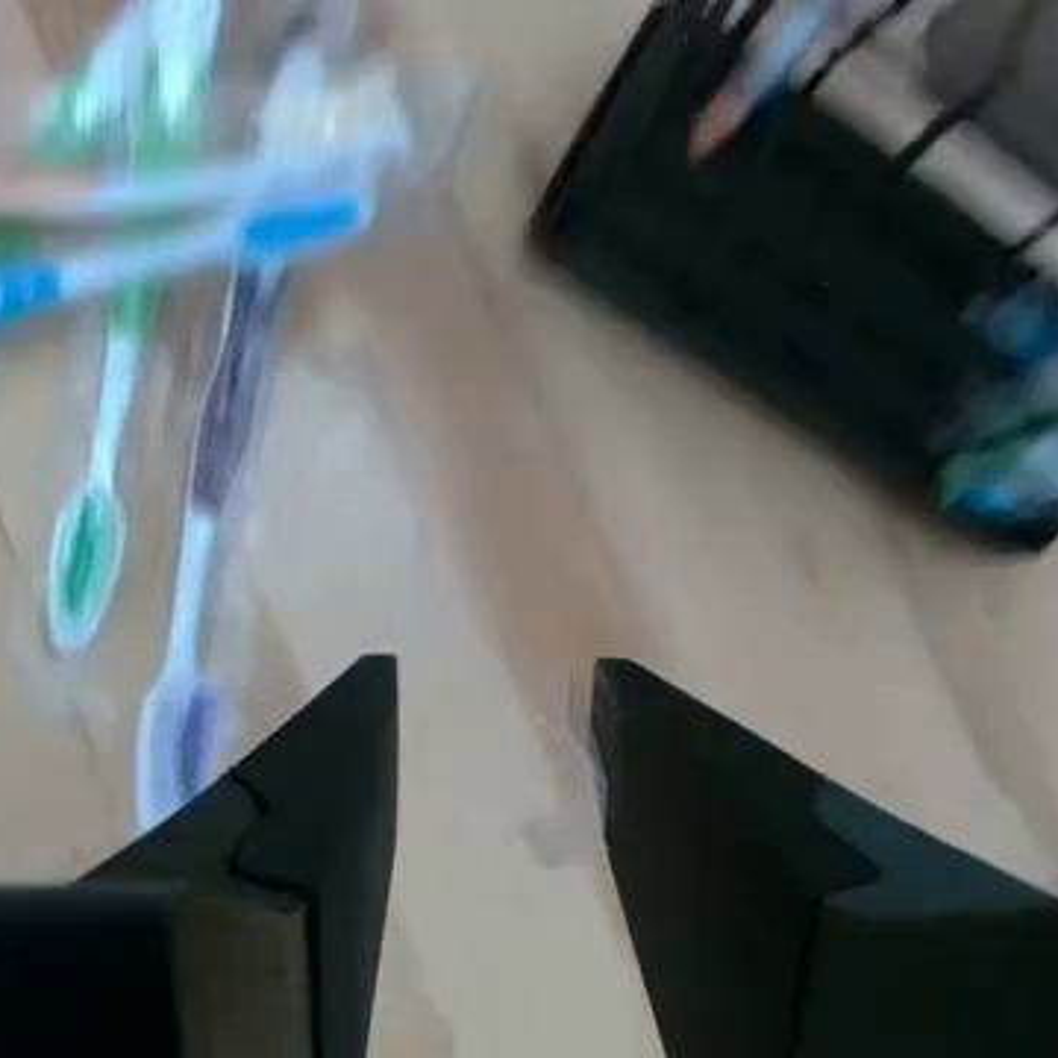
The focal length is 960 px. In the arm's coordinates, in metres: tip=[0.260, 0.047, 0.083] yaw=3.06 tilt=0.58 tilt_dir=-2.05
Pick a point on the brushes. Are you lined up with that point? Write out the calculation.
Brushes: pixel (101, 442)
Where the gripper would land: (341, 696)
Offset right in the image ≈ -0.052 m
Offset up in the image ≈ 0.051 m
Image right, in the arm's axes = (cos(yaw), sin(yaw)) = (cos(3.06), sin(3.06)) = (-0.997, 0.082)
Image up, in the arm's axes = (-sin(yaw), cos(yaw)) = (-0.082, -0.997)
Move = offset right × image right + offset up × image up = -0.052 × (-0.997, 0.082) + 0.051 × (-0.082, -0.997) = (0.048, -0.055) m
Goal = tip + move = (0.260, 0.047) + (0.048, -0.055) = (0.308, -0.008) m
Distance to move = √(0.048² + (-0.055)²) = 0.073 m
Lined up (within 0.02 m)? 0.073 ≥ 0.02, so no
